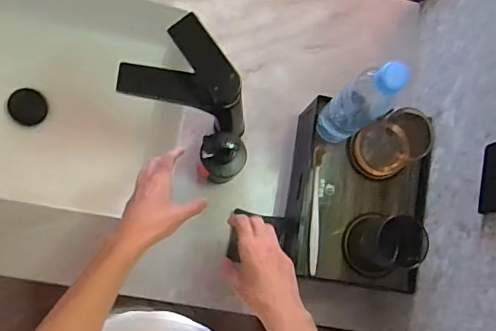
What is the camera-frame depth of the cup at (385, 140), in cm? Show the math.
Edge pixels: (353, 167), (431, 119)
True size across the view ≈ 12.9 cm
Size in pixels = sqrt((431 - 353)^2 + (167 - 119)^2) = 92 px
Focal length ≈ 480 px
Depth = focal length * true size / size in pixels = 480 * 12.9 / 92 = 67.3 cm
